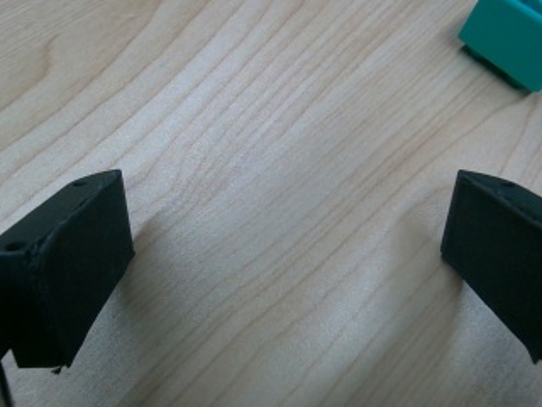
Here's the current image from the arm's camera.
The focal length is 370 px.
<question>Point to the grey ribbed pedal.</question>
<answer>Not in frame</answer>
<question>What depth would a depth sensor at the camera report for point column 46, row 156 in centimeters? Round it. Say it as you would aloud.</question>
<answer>Eleven centimetres</answer>
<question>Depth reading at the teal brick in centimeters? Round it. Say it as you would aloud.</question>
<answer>Ten centimetres</answer>
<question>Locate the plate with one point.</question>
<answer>Not in this picture</answer>
